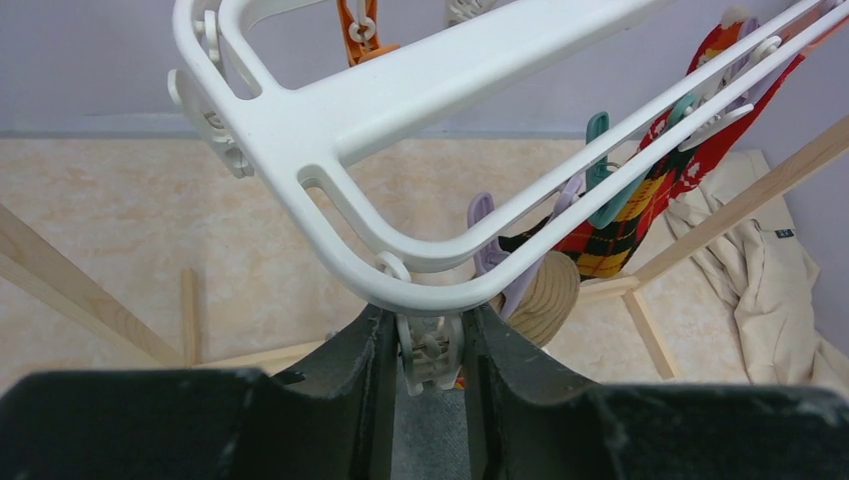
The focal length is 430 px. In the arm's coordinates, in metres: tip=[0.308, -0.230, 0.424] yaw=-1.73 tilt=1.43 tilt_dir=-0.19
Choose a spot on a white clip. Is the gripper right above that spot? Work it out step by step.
White clip: pixel (431, 358)
Spot straight below the gripper: (363, 442)
Offset right in the picture ≈ 0.000 m
Offset up in the picture ≈ -0.023 m (measured parallel to the ground, though from here the point appears above the landing spot)
Picture right, in the arm's axes = (cos(yaw), sin(yaw)) = (cos(-1.73), sin(-1.73)) = (-0.159, -0.987)
Picture up, in the arm's axes = (-sin(yaw), cos(yaw)) = (0.987, -0.159)
Move = offset right × picture right + offset up × picture up = 0.000 × (-0.159, -0.987) + (-0.023) × (0.987, -0.159) = (-0.023, 0.004) m
New position = tip + move = (0.308, -0.230) + (-0.023, 0.004) = (0.285, -0.226) m
Distance to move = √((-0.023)² + 0.004²) = 0.023 m
Lined up (within 0.02 m)? 0.023 ≥ 0.02, so no
